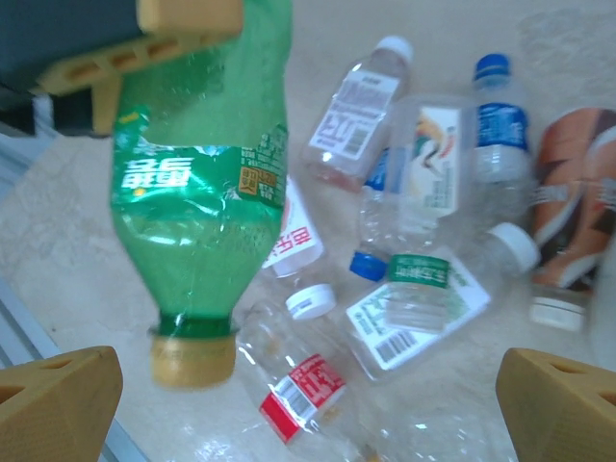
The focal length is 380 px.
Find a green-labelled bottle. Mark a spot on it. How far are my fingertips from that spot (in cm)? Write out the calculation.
Where the fingertips would meet: at (308, 365), depth: about 9.4 cm
Green-labelled bottle: at (199, 139), depth: about 12.5 cm
Forward = object depth - fingertip depth = 12.5 - 9.4 = 3.1 cm
Right of the fingertips: about -3.6 cm
Down from the fingertips: about -6.4 cm
Distance = sqrt(forward^2 + right^2 + down^2) = sqrt(3.1^2 + (-3.6)^2 + (-6.4)^2) = 8.0 cm
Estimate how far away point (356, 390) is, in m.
0.298
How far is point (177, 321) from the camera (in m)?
0.128
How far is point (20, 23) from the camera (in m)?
0.088
